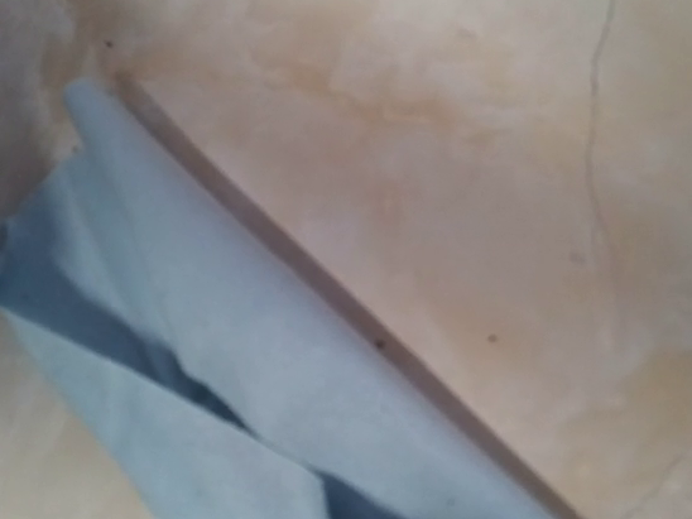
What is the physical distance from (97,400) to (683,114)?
0.12 meters

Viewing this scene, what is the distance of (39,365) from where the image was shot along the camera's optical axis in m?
0.14

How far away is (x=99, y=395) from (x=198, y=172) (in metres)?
0.05

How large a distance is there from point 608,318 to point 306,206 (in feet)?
0.19

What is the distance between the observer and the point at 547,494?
0.10m

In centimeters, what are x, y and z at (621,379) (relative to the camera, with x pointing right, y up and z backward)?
(4.3, -1.9, -9.5)

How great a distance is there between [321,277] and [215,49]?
5.9 centimetres

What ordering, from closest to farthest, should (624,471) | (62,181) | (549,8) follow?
(624,471) → (549,8) → (62,181)

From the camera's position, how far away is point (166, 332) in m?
0.12

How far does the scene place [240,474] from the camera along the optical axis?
0.11 m

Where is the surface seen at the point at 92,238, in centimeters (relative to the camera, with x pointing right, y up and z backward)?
(-5.5, 0.5, -13.6)

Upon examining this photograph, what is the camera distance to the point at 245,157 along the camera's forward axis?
5.03 inches

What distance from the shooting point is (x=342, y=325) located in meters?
0.11

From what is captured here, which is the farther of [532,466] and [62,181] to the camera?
[62,181]

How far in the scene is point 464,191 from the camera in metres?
0.11

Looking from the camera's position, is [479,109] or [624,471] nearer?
[624,471]

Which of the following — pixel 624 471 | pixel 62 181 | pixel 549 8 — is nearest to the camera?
pixel 624 471

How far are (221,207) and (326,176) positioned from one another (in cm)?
2.2

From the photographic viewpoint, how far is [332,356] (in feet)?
0.35

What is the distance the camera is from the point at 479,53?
0.379ft

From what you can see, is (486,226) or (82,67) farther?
(82,67)

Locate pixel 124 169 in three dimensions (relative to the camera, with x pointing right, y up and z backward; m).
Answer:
(-0.047, 0.019, -0.131)

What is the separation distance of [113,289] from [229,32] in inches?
2.42
